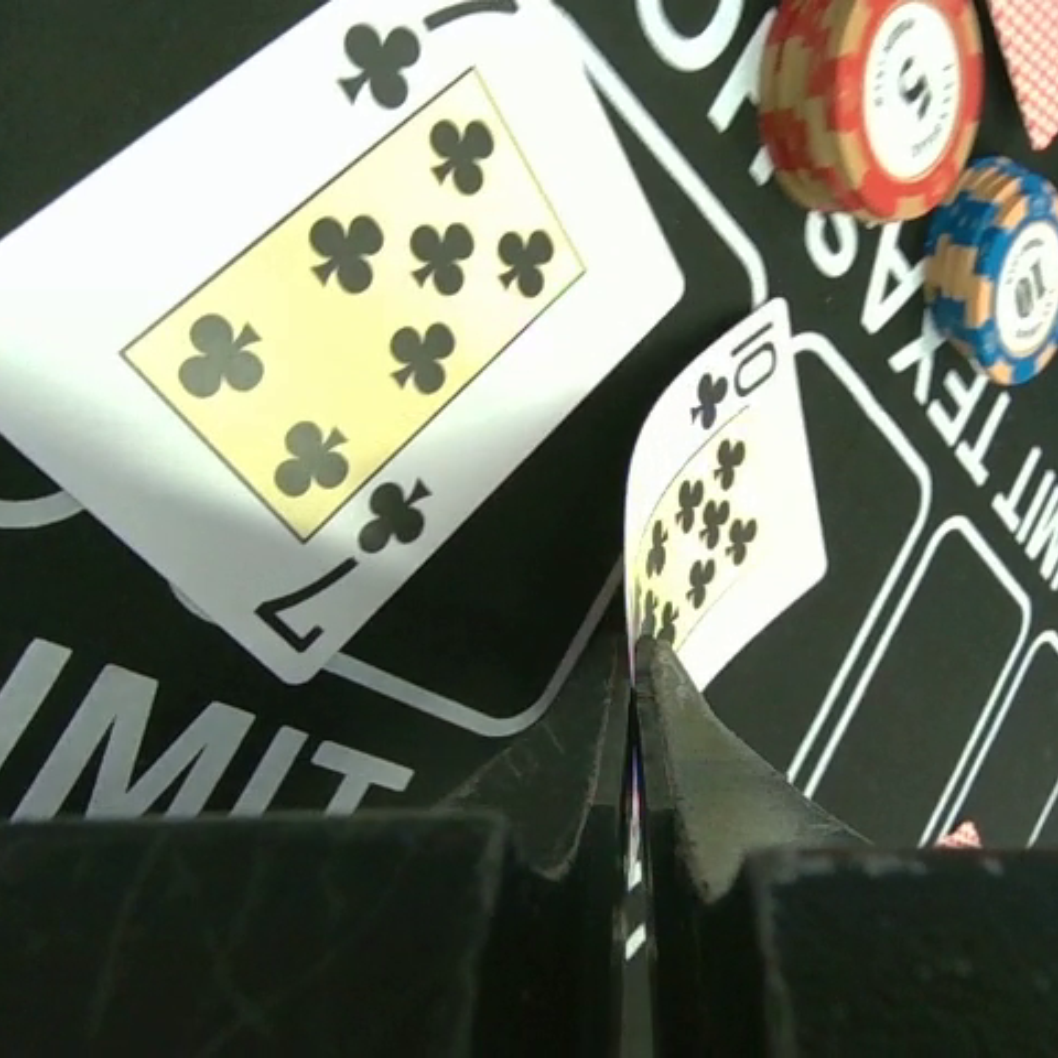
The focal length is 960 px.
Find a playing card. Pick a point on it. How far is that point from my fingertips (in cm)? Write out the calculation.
Where the fingertips would meet: pixel (629, 712), depth ≈ 14.8 cm
Playing card: pixel (283, 336), depth ≈ 11.7 cm
Forward = object depth - fingertip depth = 11.7 - 14.8 = -3.1 cm
Right of the fingertips ≈ -4.2 cm
Down from the fingertips ≈ -5.1 cm
Distance = √(forward² + right² + down²) = √((-3.1)² + (-4.2)² + (-5.1)²) = 7.3 cm
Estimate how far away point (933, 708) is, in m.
0.26
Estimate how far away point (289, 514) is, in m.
0.12
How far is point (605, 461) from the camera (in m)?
0.16
